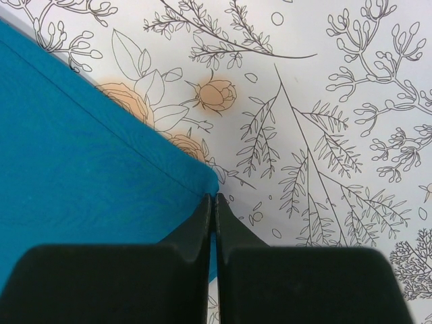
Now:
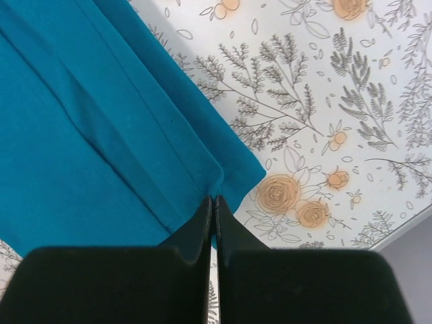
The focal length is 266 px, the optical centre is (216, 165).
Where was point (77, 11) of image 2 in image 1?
out of view
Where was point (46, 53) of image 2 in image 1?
out of view
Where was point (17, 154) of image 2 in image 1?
out of view
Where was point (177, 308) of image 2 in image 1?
on the gripper
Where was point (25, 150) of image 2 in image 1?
out of view
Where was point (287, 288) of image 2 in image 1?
on the gripper
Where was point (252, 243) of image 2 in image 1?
on the gripper
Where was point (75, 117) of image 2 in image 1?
out of view
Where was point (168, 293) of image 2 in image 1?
on the gripper
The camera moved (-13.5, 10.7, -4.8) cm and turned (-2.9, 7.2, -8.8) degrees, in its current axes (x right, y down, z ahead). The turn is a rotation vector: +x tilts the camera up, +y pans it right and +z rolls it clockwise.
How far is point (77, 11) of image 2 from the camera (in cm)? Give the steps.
In image 1: out of view, so can't triangulate
Depth ≈ 16.9 cm
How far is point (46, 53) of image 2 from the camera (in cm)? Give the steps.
In image 1: out of view, so can't triangulate
Depth ≈ 17.9 cm
